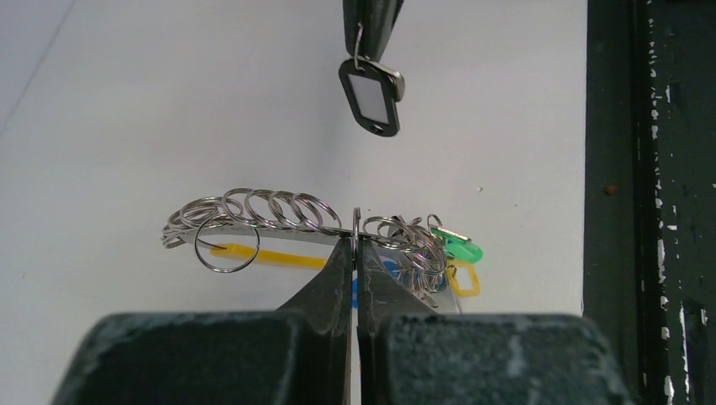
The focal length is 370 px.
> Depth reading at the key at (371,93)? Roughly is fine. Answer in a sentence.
The image puts the key at (371,93) at a depth of 143 mm.
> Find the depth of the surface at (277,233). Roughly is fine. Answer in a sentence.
From the viewpoint of this photo, the surface at (277,233) is 137 mm away.
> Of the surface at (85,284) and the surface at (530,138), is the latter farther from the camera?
No
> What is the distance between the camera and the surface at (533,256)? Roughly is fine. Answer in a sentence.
The surface at (533,256) lies at roughly 246 mm from the camera.
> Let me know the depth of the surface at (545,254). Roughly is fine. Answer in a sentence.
The camera sees the surface at (545,254) at a depth of 244 mm.
